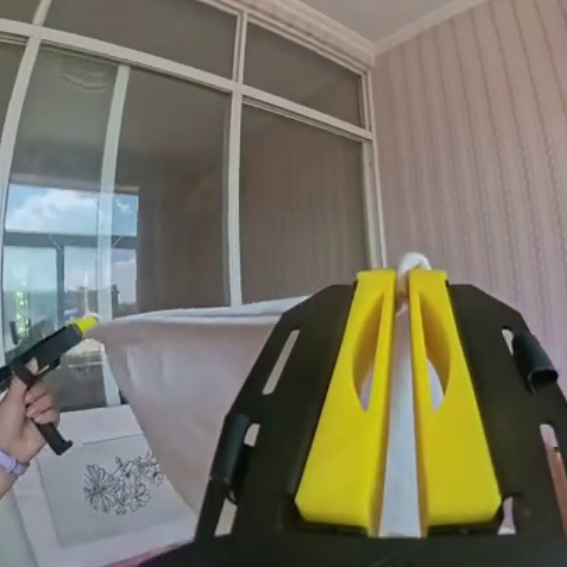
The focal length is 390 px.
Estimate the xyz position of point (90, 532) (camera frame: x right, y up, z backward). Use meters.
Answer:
(-0.670, -0.773, -1.081)

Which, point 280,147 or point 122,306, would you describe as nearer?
point 122,306

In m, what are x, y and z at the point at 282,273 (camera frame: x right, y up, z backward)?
(-0.006, 0.051, -1.935)

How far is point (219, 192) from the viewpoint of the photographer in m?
1.770

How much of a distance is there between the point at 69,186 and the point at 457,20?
211.0 cm

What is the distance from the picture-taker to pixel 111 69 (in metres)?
1.500

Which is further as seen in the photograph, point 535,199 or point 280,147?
point 280,147

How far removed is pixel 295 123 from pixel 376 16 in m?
0.873

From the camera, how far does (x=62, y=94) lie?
4.548 feet

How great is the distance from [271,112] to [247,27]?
51.2cm

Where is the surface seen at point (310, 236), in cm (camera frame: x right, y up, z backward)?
(13.6, 24.3, -204.6)

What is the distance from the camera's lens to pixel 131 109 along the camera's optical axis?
1558mm

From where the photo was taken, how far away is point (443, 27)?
1.850 meters

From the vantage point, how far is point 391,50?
217.7 centimetres

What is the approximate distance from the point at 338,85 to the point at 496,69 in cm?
97.1

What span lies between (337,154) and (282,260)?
73.2 cm

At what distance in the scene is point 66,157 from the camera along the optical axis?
139.5 cm

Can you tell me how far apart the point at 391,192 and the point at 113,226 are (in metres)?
1.494

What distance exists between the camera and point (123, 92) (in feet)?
5.032

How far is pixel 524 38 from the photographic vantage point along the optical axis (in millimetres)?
1440
